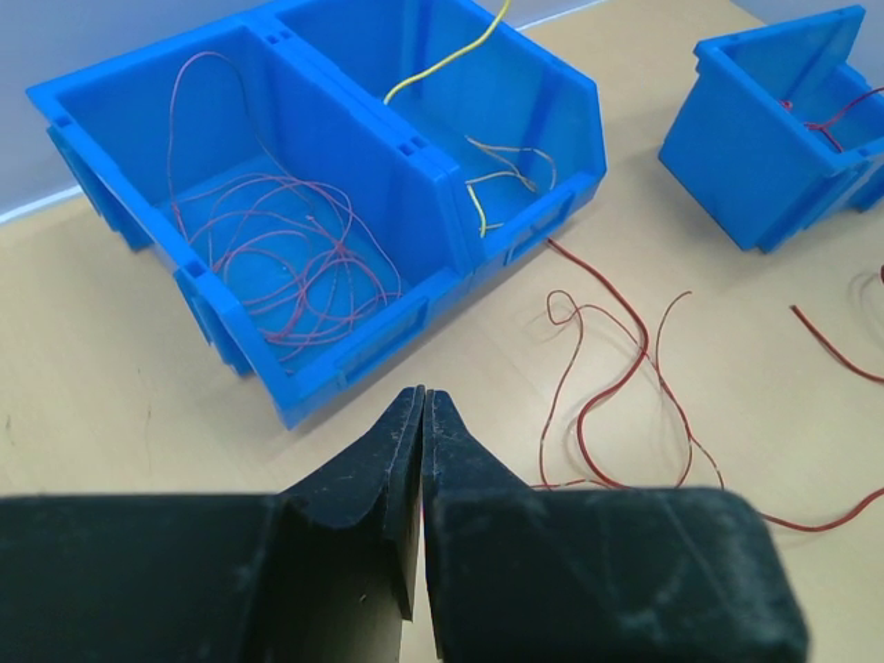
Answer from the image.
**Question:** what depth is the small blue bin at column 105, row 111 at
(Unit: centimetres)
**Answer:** Estimated at 33.7 cm.

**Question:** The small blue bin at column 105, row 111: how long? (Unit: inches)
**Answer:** 9.8 in.

